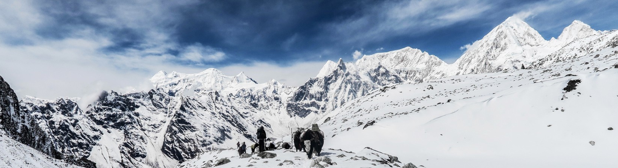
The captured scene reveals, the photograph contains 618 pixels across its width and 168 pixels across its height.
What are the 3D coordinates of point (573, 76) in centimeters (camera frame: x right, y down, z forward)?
(2330, -66, 2290)

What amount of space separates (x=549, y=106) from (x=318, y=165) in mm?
20441

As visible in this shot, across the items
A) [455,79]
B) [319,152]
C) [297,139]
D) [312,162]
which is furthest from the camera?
[455,79]

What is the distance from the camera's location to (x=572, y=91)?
2067 centimetres

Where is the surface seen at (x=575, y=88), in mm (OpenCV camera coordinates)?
(21264, 364, 20780)

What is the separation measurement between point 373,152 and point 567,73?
36463mm

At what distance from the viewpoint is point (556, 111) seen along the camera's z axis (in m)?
19.7

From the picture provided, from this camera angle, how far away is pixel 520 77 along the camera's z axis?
151 ft

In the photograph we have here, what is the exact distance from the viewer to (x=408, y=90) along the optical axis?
5920 cm

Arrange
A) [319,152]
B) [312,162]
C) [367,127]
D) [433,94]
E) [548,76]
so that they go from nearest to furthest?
[312,162] < [319,152] < [367,127] < [548,76] < [433,94]

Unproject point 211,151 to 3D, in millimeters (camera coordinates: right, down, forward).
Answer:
(-13748, 9509, 36742)

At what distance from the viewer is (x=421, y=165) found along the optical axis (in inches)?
620

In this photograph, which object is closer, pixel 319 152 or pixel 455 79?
pixel 319 152

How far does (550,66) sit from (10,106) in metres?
78.8

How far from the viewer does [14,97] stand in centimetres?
1819

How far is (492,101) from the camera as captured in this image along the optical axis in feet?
79.0

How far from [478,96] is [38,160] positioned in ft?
120

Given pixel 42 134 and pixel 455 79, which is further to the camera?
pixel 455 79

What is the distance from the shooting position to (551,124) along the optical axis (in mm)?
18677

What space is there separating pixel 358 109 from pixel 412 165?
45.6m

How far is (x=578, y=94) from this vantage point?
20.1m

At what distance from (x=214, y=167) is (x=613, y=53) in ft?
198

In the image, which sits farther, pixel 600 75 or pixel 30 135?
pixel 600 75
